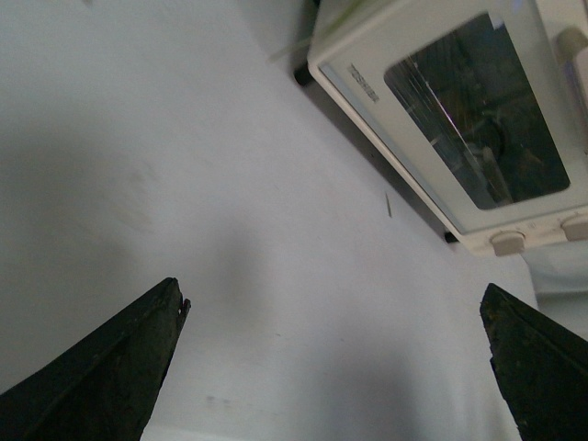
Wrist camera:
When you look at this picture and think about how far things are from the camera, which would you say is nearer, the spot at (55, 45) or the spot at (333, 330)?
Options: the spot at (333, 330) | the spot at (55, 45)
Answer:
the spot at (55, 45)
farther from camera: the spot at (220, 345) than the spot at (167, 351)?
Options: Yes | No
Answer:
Yes
Tell me the distance from the viewpoint to the spot at (126, 347).
Options: 4.4 cm | 7.3 cm
Answer:
7.3 cm
Ranking the spot at (562, 350) and the spot at (553, 61) by distance from the camera, which comes out farther?
Options: the spot at (562, 350) | the spot at (553, 61)
Answer:
the spot at (553, 61)
If I drew a straight line from the spot at (126, 347) to the spot at (562, 350), how long would it be?
Options: 15.3 cm | 5.0 cm | 8.7 cm
Answer:
8.7 cm
Say how far the spot at (333, 330) is from the spot at (167, 351).
Options: 32.5 cm | 18.7 cm
Answer:
18.7 cm
